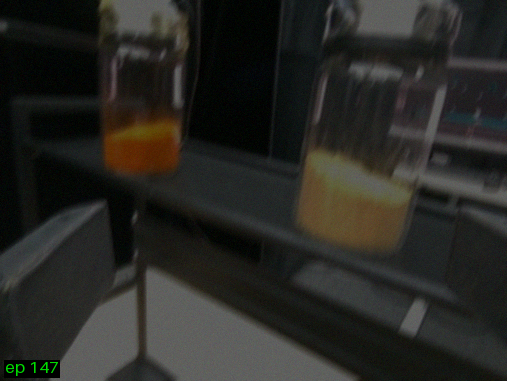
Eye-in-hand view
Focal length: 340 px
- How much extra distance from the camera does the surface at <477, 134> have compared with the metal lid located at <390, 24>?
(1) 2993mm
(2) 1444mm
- 2
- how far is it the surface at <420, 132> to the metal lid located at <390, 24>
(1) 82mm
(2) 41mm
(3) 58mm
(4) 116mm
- 2
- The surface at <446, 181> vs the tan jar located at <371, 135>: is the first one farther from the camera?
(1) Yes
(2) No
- 1
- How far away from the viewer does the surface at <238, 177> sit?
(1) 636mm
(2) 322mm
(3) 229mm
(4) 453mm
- 3
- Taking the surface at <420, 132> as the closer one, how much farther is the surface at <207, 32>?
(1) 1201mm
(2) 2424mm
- 1
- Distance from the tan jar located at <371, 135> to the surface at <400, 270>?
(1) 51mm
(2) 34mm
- 1
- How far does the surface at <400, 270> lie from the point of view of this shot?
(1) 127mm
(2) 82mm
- 1
